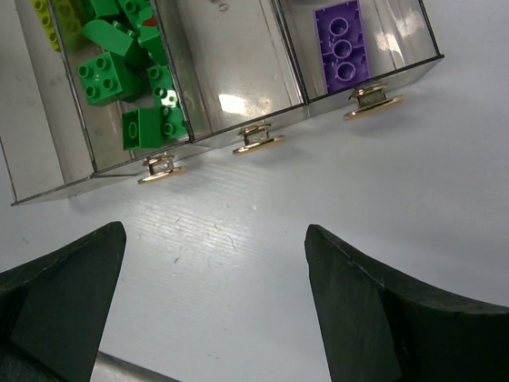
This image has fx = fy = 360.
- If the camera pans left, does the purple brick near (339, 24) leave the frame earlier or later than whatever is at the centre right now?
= earlier
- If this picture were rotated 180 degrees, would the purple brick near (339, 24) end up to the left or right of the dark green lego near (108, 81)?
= left
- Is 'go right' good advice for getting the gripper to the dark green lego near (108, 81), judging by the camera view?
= no
